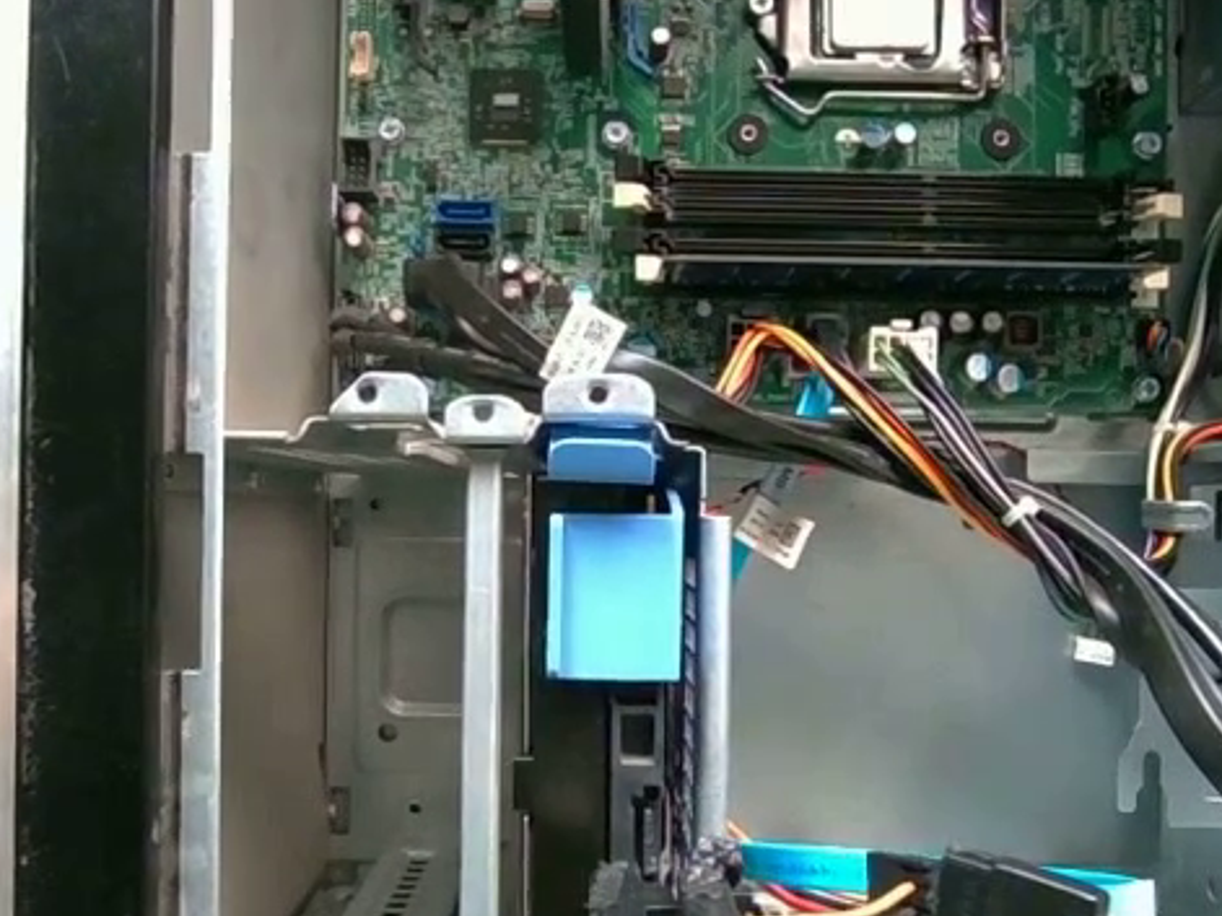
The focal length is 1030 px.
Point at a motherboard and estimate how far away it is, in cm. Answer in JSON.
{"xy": [852, 107], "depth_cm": 30.1}
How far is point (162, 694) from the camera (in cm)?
14.7
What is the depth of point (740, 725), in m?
0.320
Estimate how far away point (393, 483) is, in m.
0.313
